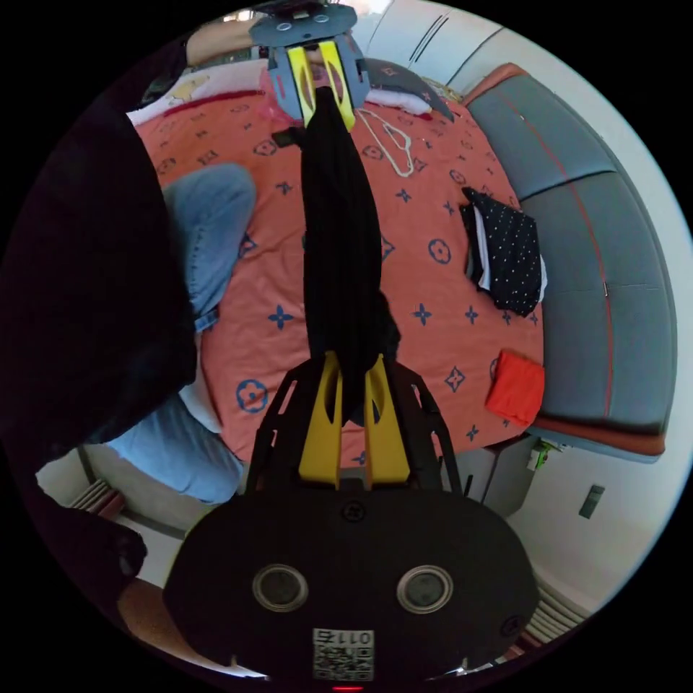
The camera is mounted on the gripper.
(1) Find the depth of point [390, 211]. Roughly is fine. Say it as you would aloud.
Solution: forty-five centimetres
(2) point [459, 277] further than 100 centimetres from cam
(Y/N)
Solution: N
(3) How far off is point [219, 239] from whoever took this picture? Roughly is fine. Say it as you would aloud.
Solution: thirty-one centimetres
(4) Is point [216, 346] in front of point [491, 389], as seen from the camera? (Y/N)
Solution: Y
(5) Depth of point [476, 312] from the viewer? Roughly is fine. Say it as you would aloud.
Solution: fifty centimetres
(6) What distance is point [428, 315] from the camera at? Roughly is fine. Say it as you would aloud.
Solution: forty-seven centimetres
